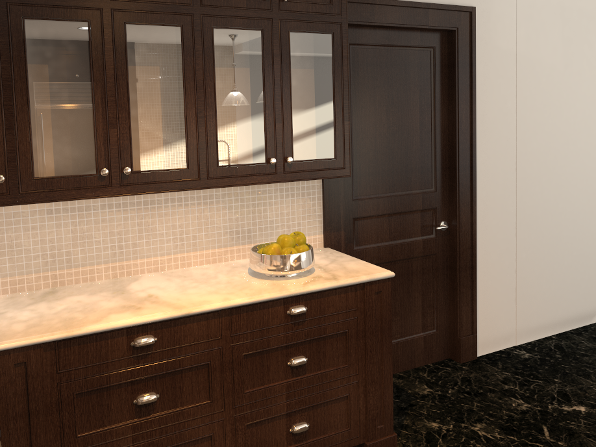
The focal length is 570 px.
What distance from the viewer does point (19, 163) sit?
7.40 ft

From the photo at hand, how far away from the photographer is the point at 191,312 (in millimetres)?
2338

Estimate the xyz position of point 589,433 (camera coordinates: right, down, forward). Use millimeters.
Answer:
(1492, 1068, 3063)

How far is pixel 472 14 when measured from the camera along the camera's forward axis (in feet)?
11.6

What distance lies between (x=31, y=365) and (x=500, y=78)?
320cm

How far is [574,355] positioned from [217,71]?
3091 millimetres

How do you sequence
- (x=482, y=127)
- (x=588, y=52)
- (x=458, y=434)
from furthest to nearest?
(x=588, y=52), (x=482, y=127), (x=458, y=434)

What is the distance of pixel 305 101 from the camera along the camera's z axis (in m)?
2.79

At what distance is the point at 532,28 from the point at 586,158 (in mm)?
1105

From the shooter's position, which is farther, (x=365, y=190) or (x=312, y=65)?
(x=365, y=190)

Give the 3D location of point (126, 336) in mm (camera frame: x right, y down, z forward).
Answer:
(-657, 427, 2255)

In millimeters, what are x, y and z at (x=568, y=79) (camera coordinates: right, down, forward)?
(1964, -1041, 4065)

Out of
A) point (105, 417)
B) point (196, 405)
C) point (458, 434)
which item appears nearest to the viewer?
point (105, 417)

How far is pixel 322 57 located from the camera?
2797 millimetres

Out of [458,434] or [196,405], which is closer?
[196,405]

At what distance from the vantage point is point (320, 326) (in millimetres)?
2659

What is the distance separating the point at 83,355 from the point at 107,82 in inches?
42.7

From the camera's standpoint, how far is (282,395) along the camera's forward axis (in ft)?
8.59

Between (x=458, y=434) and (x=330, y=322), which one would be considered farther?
(x=458, y=434)

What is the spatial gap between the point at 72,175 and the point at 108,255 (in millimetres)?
536

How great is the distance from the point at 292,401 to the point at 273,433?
0.16m

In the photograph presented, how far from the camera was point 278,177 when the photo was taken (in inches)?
110

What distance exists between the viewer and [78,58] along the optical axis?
7.51ft
